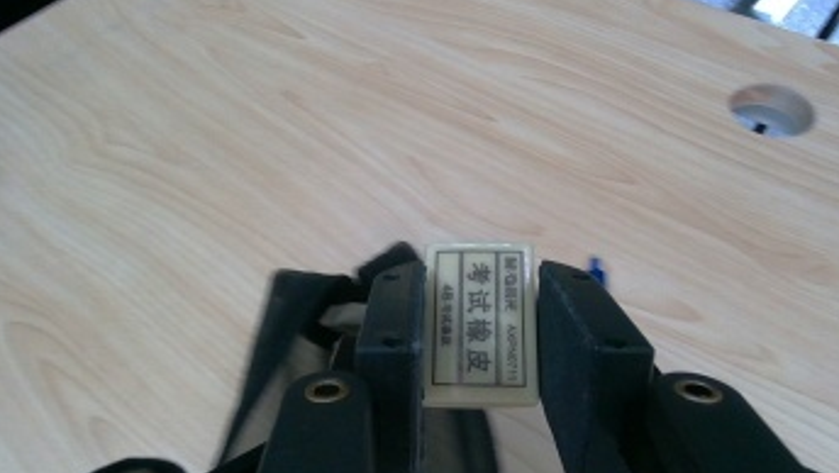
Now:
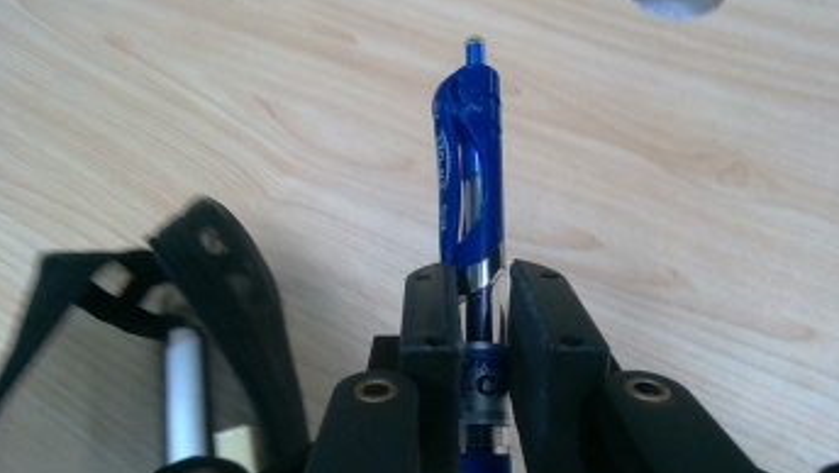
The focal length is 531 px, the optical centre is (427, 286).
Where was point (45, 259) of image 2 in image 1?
[276, 274]
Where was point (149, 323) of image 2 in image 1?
[324, 333]
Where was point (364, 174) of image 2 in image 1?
[501, 234]
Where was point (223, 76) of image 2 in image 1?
[381, 137]
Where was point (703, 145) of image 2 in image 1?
[791, 246]
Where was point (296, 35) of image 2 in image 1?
[444, 110]
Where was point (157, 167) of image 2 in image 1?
[325, 205]
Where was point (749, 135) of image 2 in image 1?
[832, 243]
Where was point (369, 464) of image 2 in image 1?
on the gripper
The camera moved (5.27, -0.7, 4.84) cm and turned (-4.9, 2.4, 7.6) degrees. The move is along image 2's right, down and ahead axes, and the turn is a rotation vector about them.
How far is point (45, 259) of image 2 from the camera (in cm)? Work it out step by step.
Same point in image 1: (276, 274)
Lens distortion: small
Corrected for the turn = (276, 274) rotated by (4.9, -2.4, -7.6) degrees = (248, 250)
Shift in x = 248 - 45 = 203 px
Pixels from centre = 248 - 427 = -179 px
Depth = (focal length * move right - pixels from centre * move ahead) / shift = (531 * 5.27 - (-179) * 4.84) / 203 = (2798.37 - (-866.36)) / 203 = 3664.73 / 203 = 18.1 cm
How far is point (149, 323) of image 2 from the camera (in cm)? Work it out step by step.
Same point in image 1: (324, 333)
Lens distortion: small
Corrected for the turn = (324, 333) rotated by (4.9, -2.4, -7.6) degrees = (306, 303)
Shift in x = 306 - 149 = 157 px
Pixels from centre = 306 - 427 = -121 px
Depth = (focal length * move right - pixels from centre * move ahead) / shift = (531 * 5.27 - (-121) * 4.84) / 157 = (2798.37 - (-585.64)) / 157 = 3384.01 / 157 = 21.6 cm
